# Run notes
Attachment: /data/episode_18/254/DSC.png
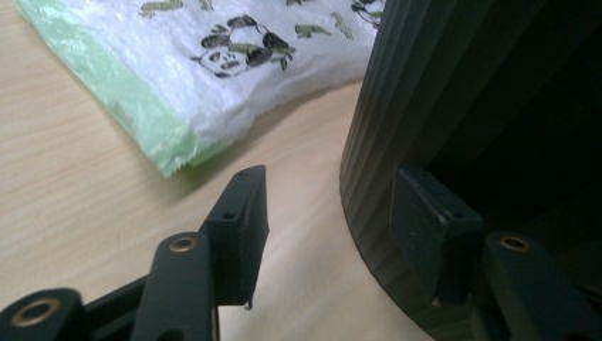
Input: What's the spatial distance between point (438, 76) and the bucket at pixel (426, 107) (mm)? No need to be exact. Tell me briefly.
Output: About 10 mm apart.
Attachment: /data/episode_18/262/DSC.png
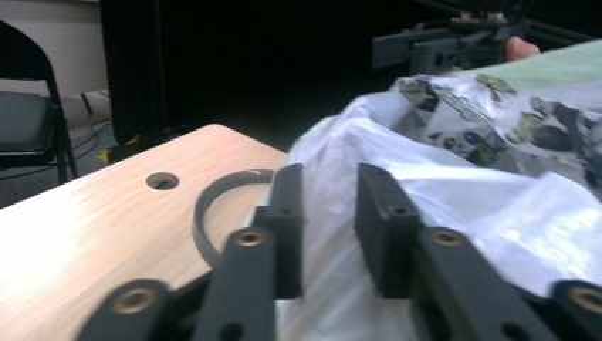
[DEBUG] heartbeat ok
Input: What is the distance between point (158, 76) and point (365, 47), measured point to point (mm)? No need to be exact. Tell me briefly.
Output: Best guess: 948 mm.
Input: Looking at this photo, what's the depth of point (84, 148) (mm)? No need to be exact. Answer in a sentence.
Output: Its depth is about 1573 mm.
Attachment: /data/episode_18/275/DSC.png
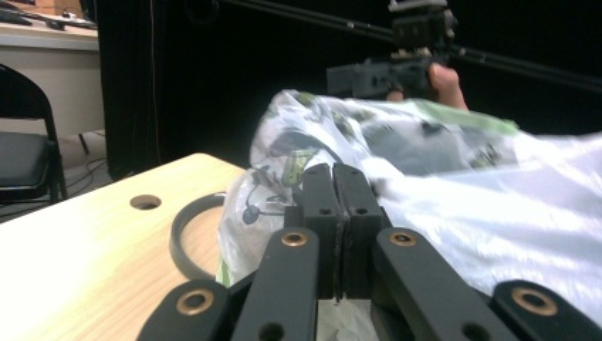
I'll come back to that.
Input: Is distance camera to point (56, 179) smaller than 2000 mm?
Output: yep
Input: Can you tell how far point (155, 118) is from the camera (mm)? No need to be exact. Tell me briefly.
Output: 1530 mm.
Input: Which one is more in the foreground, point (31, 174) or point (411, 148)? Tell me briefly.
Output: Point (411, 148).
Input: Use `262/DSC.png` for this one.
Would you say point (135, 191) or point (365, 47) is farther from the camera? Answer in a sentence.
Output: That's point (365, 47).
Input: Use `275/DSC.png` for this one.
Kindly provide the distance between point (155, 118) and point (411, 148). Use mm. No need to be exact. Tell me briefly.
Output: About 1587 mm apart.
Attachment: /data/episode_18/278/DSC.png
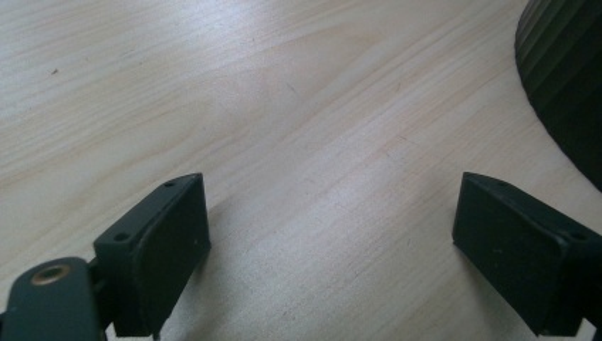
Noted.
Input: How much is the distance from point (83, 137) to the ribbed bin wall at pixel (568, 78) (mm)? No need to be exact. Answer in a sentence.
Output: I get 188 mm.
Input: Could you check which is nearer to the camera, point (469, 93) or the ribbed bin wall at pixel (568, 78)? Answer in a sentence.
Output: That would be the ribbed bin wall at pixel (568, 78).
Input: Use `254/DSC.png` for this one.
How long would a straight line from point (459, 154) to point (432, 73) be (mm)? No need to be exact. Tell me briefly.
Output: Looks like 30 mm.
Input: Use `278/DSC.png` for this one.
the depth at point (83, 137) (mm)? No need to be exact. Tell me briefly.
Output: 125 mm.
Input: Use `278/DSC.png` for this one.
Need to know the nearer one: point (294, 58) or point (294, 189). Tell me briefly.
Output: Should be point (294, 189).
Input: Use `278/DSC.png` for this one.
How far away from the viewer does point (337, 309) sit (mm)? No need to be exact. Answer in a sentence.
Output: The depth is 95 mm.
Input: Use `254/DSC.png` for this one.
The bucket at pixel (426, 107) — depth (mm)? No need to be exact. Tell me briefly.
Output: Estimated at 98 mm.
